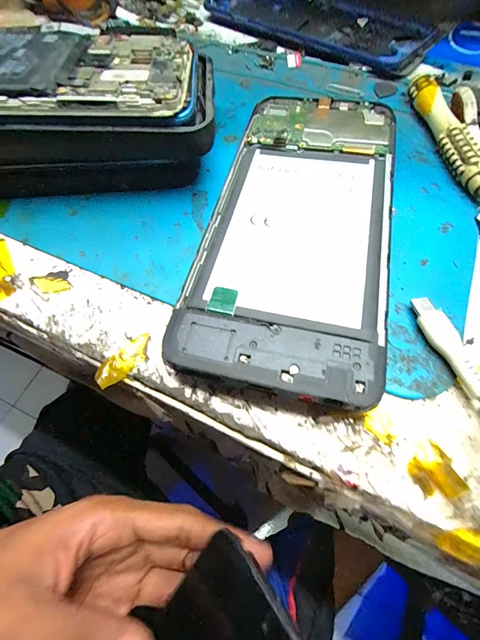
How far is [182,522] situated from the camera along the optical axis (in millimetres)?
146

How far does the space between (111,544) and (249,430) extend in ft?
0.320

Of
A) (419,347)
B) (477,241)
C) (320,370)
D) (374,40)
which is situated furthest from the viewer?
(374,40)

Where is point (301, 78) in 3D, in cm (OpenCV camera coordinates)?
(4.0, -15.4, 19.4)

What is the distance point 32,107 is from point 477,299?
18.8 centimetres

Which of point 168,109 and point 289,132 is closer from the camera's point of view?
point 168,109

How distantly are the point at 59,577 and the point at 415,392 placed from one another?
0.160m

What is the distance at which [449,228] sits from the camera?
13.7cm

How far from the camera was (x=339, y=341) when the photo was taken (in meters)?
0.095

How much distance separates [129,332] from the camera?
4.64 inches

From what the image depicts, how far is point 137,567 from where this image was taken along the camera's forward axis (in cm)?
15.1

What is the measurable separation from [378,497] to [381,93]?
215 millimetres

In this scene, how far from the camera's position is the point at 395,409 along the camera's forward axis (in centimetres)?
10.4

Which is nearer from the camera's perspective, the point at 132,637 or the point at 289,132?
the point at 132,637

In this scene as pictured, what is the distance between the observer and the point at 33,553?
0.129 metres

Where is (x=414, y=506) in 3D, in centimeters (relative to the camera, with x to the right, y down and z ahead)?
(5.2, 5.6, 9.1)

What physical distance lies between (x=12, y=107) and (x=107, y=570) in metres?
0.204

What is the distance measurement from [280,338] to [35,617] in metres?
0.133

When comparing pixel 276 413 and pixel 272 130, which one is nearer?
pixel 276 413

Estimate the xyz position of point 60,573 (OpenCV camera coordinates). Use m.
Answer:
(-0.075, 0.106, 0.127)

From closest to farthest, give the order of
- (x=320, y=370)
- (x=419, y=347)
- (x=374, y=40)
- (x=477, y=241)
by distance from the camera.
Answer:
1. (x=320, y=370)
2. (x=419, y=347)
3. (x=477, y=241)
4. (x=374, y=40)

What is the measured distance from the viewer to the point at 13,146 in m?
0.126

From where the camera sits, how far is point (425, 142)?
16.3 cm
